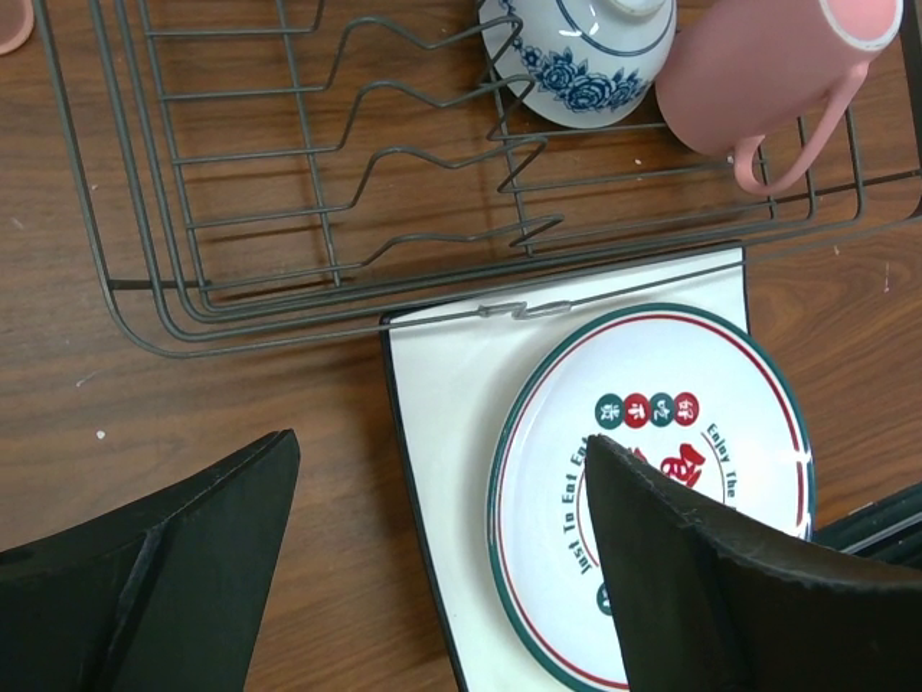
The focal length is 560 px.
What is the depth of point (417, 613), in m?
0.317
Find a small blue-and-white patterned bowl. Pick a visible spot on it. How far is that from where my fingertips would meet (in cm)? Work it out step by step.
Where the fingertips would meet: pixel (439, 443), depth: about 14.8 cm
Small blue-and-white patterned bowl: pixel (584, 49), depth: about 28.5 cm
Ahead = object depth - fingertip depth = 28.5 - 14.8 = 13.7 cm
Right of the fingertips: about 6.6 cm
Down from the fingertips: about -17.8 cm
Distance = sqrt(ahead^2 + right^2 + down^2) = sqrt(13.7^2 + 6.6^2 + (-17.8)^2) = 23.4 cm
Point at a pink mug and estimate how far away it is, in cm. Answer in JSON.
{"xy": [748, 72], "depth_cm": 29.7}
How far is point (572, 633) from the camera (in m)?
0.276
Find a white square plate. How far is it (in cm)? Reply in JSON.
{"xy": [448, 405], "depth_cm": 25.3}
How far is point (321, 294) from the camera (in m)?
0.301
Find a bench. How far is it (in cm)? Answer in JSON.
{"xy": [85, 417], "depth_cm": 26.2}
